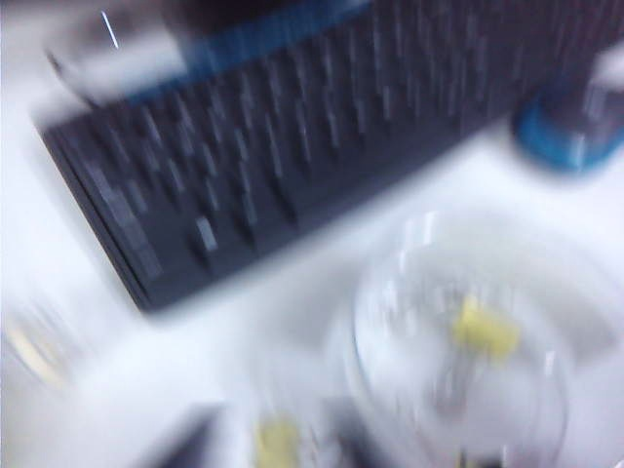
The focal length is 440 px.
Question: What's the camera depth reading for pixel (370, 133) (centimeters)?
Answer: 24.6

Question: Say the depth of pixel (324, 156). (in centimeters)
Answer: 23.7

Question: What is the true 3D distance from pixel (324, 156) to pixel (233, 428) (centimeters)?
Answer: 13.8

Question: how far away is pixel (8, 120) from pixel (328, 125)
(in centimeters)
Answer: 20.9

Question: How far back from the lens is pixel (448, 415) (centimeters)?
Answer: 18.5

